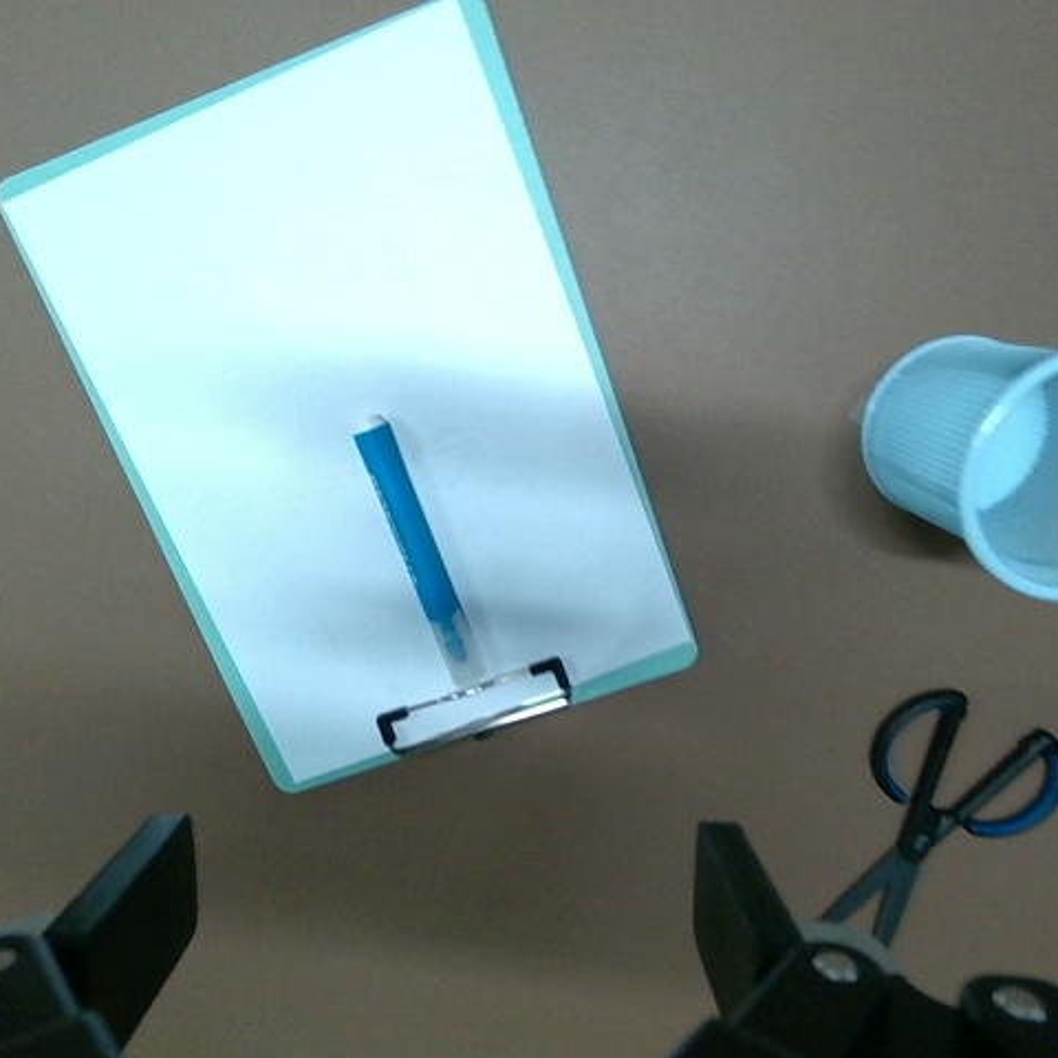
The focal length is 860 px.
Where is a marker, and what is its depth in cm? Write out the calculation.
Location: (375, 441)
Opposite edges: (367, 421), (471, 681)
Apparent size = sqrt((471 - 367)**2 + (681 - 421)**2) = 280 px
Physical size ~ 13.3 cm
Depth = focal length * physical size / apparent size = 860 * 13.3 / 280 = 40.9 cm
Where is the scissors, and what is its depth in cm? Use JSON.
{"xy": [929, 821], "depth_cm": 42.5}
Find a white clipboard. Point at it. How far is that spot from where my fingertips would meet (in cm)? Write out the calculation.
Where the fingertips would meet: at (453, 843), depth ~ 16.4 cm
White clipboard: at (311, 252), depth ~ 36.6 cm
Forward = object depth - fingertip depth = 36.6 - 16.4 = 20.2 cm
Right of the fingertips ~ -7.4 cm
Down from the fingertips ~ -18.0 cm
Total distance = sqrt(forward**2 + right**2 + down**2) = sqrt(20.2**2 + (-7.4)**2 + (-18.0)**2) = 28.0 cm
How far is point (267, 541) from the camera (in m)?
0.399
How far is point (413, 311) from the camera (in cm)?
37.1
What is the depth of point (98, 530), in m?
0.401
